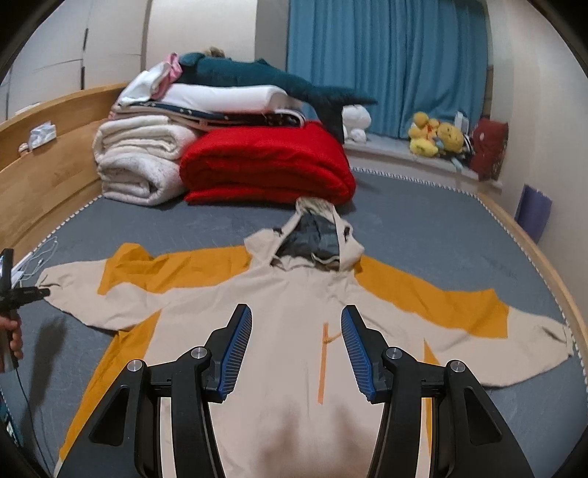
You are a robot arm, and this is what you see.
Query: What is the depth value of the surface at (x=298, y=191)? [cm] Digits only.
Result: 66.8
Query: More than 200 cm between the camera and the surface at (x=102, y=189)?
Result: No.
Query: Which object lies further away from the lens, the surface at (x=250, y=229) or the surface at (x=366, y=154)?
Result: surface at (x=366, y=154)
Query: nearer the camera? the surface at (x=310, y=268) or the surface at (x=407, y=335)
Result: surface at (x=407, y=335)
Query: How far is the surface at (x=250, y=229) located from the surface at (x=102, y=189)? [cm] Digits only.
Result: 87.8
